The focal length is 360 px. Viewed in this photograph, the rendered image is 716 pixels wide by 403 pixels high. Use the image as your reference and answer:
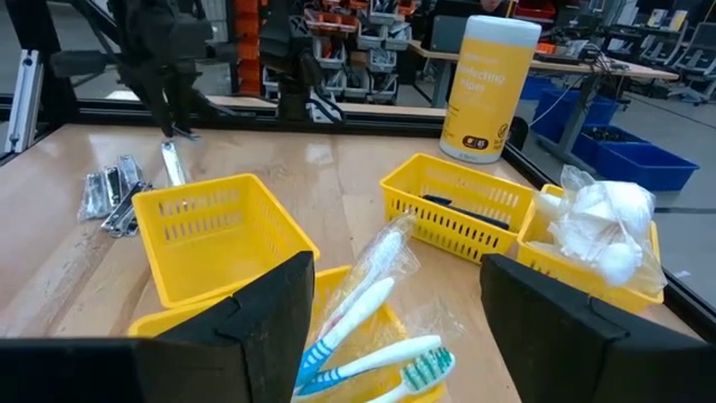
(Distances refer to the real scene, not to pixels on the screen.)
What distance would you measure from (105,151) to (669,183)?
3.125 metres

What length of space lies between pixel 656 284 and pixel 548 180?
0.265 metres

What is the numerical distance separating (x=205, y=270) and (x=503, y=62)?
1.567 feet

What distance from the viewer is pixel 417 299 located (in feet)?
1.101

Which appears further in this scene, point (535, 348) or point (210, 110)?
point (210, 110)

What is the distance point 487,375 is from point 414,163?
0.877 feet

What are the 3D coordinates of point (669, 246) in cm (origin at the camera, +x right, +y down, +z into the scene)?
(164.2, 22.9, 190.4)

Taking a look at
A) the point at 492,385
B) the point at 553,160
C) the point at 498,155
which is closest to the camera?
the point at 492,385

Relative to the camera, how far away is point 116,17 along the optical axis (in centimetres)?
36.4

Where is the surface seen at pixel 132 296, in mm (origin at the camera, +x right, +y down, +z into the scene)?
(-190, 77, 299)

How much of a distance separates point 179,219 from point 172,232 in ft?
0.043

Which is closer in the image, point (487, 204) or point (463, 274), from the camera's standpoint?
point (463, 274)

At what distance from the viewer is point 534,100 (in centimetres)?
347.0

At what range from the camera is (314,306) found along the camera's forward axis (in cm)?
26.4

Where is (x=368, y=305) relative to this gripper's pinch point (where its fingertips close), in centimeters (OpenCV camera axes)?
(-0.5, 4.6, 12.3)

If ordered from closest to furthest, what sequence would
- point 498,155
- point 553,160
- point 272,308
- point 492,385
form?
1. point 272,308
2. point 492,385
3. point 498,155
4. point 553,160

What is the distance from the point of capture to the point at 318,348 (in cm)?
21.5

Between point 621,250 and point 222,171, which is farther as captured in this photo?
point 222,171

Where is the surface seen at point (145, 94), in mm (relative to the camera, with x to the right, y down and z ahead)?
(-232, -118, 388)

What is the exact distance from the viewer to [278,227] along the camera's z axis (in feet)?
1.058

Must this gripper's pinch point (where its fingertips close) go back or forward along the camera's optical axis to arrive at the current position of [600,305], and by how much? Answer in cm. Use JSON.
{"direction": "back", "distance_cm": 3.9}

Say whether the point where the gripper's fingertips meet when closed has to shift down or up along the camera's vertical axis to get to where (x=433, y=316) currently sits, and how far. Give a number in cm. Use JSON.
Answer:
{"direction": "down", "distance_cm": 8.1}

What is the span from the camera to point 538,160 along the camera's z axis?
9.341 feet

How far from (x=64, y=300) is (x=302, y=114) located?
17.14 inches

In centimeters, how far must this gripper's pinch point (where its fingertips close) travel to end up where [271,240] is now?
25.0

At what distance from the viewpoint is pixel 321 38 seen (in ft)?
6.767

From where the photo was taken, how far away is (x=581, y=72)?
2.264 m
